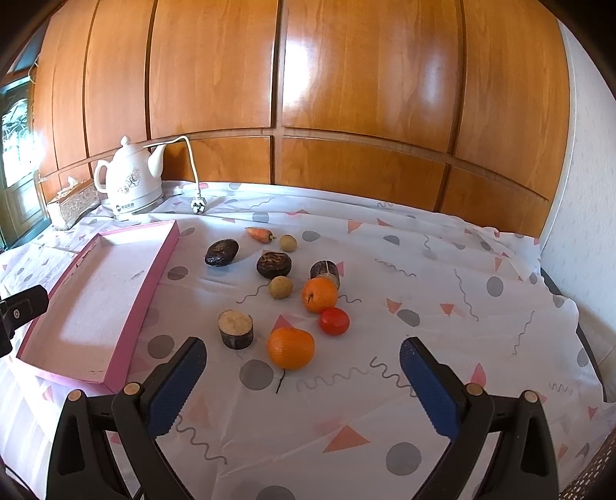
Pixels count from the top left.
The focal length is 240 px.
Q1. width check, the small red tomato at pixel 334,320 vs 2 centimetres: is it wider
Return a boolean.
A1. true

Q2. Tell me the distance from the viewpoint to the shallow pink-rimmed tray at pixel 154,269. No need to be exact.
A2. It's 26 centimetres away.

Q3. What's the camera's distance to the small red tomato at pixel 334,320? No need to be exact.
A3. The small red tomato at pixel 334,320 sits about 23 centimetres away.

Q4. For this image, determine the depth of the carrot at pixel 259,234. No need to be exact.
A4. Around 37 centimetres.

